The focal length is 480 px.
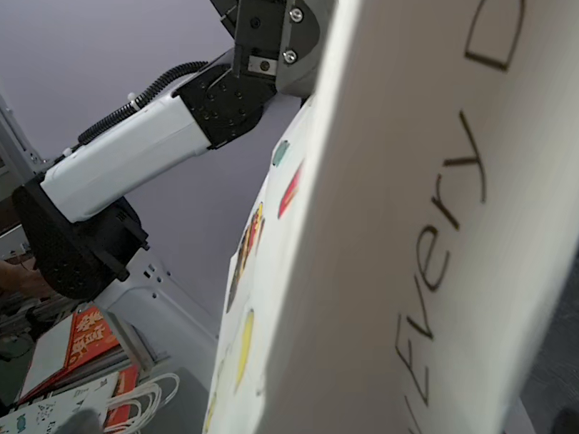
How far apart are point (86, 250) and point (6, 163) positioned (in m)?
0.404

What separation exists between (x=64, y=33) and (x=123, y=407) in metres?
0.572

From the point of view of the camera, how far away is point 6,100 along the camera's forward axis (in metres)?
0.740

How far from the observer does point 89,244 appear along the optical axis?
1.518 ft

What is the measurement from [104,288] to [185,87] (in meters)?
0.223

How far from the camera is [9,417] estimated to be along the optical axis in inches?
37.75

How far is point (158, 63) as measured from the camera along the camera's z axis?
2.408ft

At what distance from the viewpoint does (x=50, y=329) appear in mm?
1243

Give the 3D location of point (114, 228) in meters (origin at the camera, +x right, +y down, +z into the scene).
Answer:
(-0.167, 0.007, 0.479)

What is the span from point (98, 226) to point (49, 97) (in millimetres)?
378

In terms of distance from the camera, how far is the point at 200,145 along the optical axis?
376 mm

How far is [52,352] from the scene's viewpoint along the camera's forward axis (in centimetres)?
110.8

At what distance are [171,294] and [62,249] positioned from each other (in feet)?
0.396

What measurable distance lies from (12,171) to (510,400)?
2.753ft

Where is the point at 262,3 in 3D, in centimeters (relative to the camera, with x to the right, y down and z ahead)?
(-1.4, -11.0, 25.5)

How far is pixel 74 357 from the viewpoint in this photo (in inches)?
41.65

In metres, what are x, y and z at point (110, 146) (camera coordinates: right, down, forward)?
(-0.145, -0.056, 0.400)

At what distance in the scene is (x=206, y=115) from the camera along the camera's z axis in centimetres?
36.0
